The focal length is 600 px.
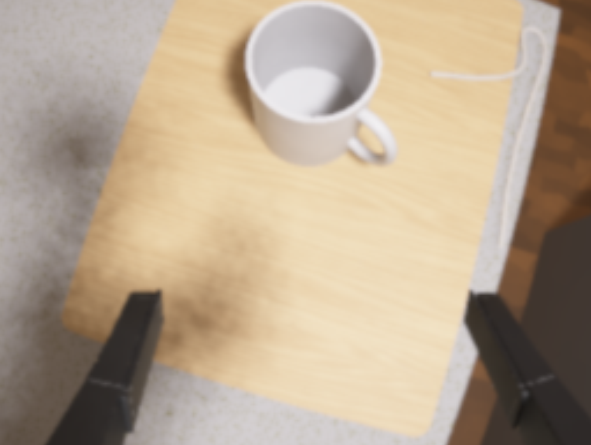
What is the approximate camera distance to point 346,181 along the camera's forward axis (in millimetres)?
486

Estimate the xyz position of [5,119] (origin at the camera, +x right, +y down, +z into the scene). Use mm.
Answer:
(-260, -91, 493)

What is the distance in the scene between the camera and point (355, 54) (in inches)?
17.02

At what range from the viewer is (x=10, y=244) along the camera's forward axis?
1.557 ft

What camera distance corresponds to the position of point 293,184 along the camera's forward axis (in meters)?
0.485

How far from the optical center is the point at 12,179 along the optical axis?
1.587 ft

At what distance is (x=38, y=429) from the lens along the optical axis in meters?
0.450

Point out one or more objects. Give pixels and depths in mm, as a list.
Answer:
- mug (316,82): 495 mm

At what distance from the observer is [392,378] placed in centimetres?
46.1

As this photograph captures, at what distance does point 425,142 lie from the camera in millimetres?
492
